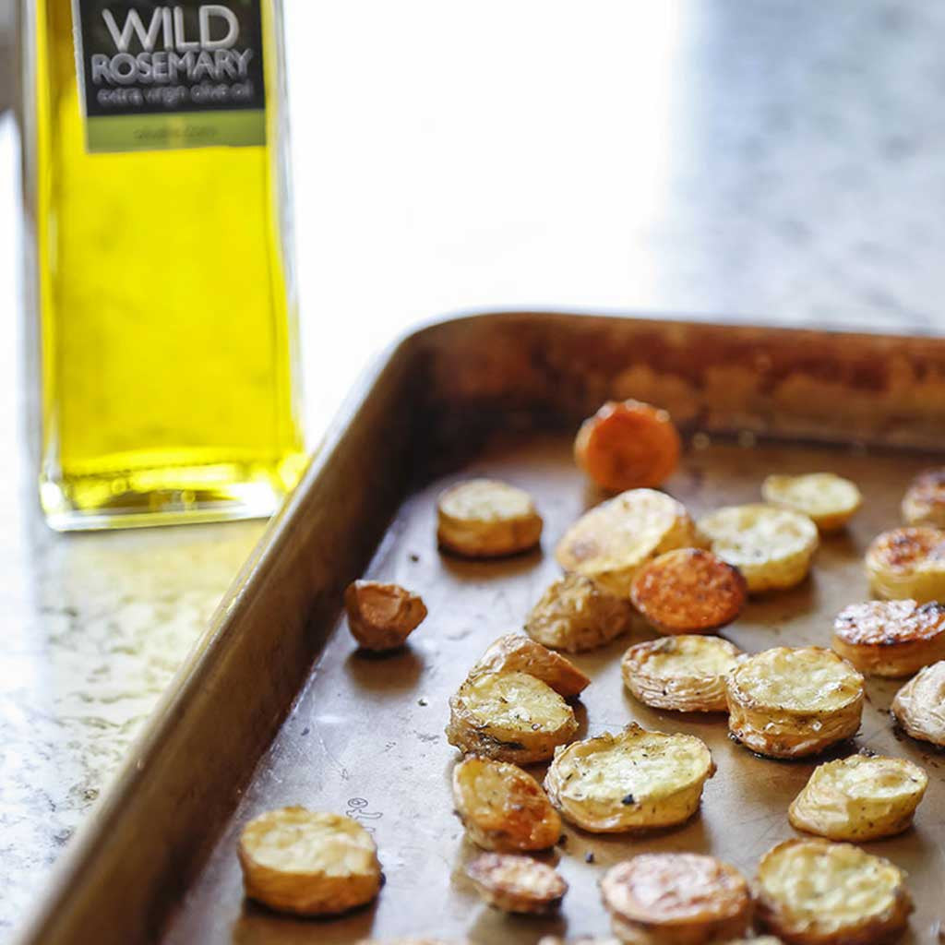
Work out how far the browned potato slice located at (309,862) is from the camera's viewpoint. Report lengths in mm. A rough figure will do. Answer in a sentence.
The browned potato slice located at (309,862) sits about 475 mm away.

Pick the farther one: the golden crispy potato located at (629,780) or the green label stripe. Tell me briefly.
The green label stripe is further.

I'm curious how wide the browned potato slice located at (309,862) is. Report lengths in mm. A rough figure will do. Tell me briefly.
Roughly 28 mm.

